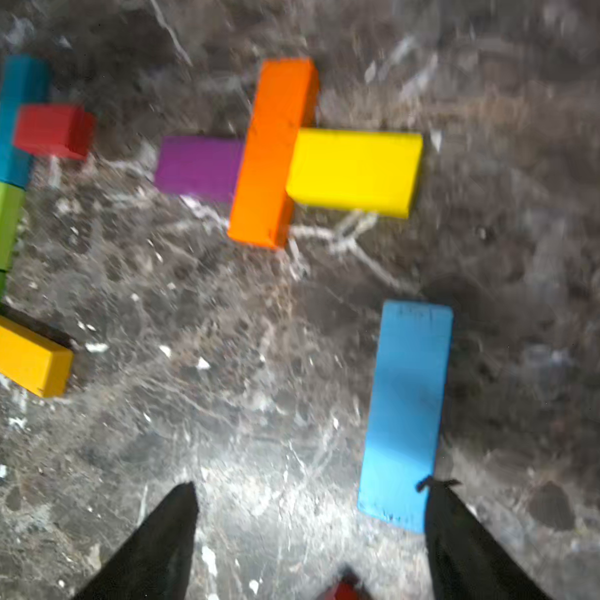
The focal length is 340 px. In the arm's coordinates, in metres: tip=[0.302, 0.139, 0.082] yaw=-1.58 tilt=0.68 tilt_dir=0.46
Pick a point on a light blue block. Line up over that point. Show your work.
Light blue block: at (407, 410)
Spot straight below the gripper: (357, 440)
Error right in the picture ~ 0.024 m
Error up in the picture ~ 0.016 m
Picture right, in the arm's axes = (cos(yaw), sin(yaw)) = (cos(-1.58), sin(-1.58)) = (-0.009, -1.000)
Picture up, in the arm's axes = (-sin(yaw), cos(yaw)) = (1.000, -0.009)
Move = error right * picture right + error up * picture up = 0.024 * (-0.009, -1.000) + 0.016 * (1.000, -0.009) = (0.016, -0.024) m
Target = tip + move = (0.302, 0.139) + (0.016, -0.024) = (0.318, 0.115) m
Distance to move = sqrt(0.016**2 + (-0.024)**2) = 0.029 m
Already lined up (within 0.02 m)? 0.029 >= 0.02, so no
